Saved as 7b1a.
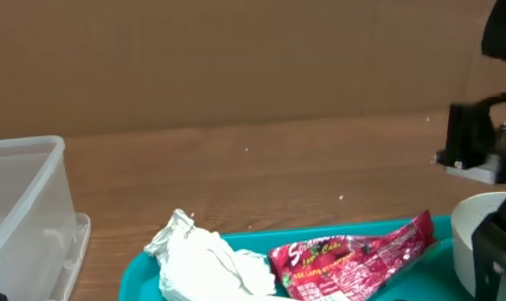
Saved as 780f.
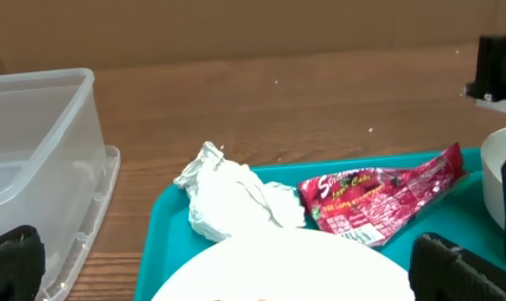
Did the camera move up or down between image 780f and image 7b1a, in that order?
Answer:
up
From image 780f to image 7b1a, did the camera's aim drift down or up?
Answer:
up
